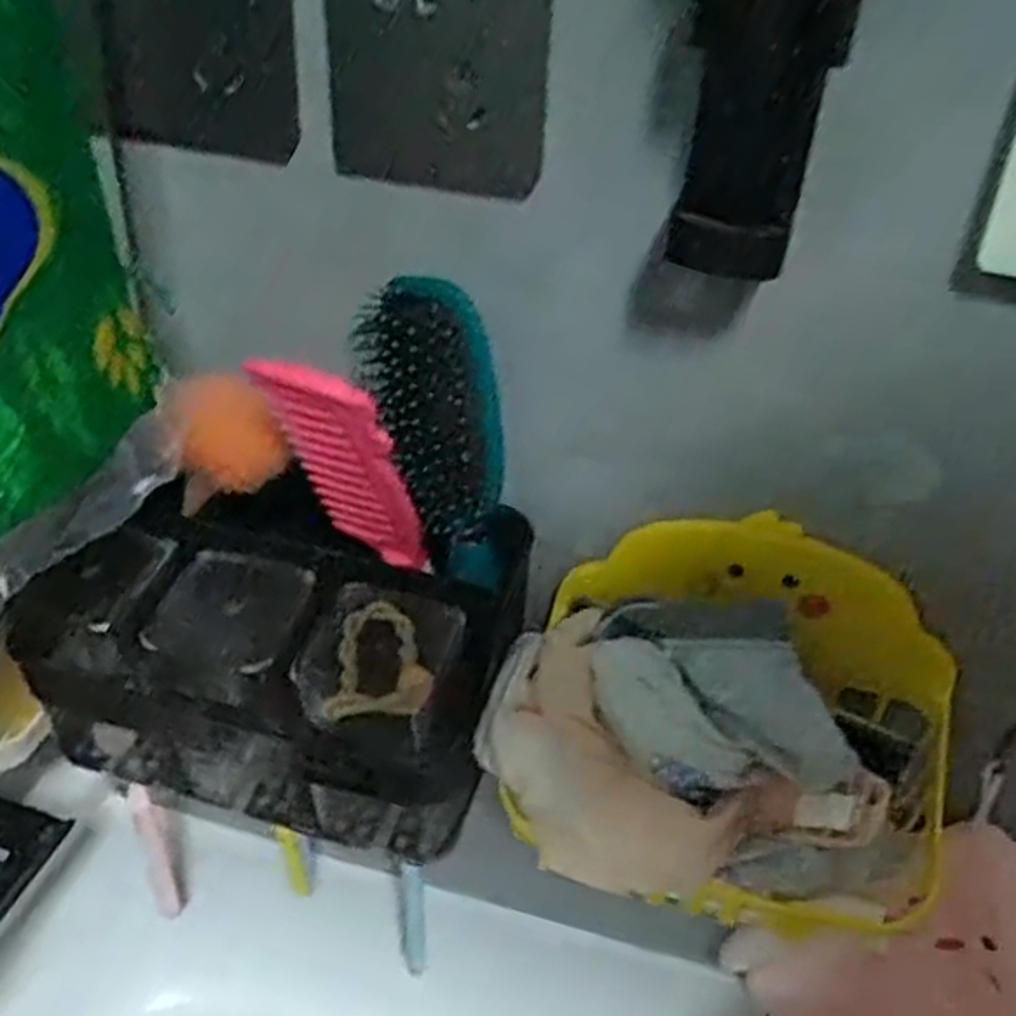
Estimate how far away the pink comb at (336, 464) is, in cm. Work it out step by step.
Edge pixels: (295, 362), (415, 570)
Real span ≈ 9.9 cm
Apparent span = sqrt((415 - 295)^2 + (570 - 362)^2) = 240 px
Focal length ≈ 1050 px
Depth = focal length * real span / apparent span = 1050 * 9.9 / 240 = 43.3 cm
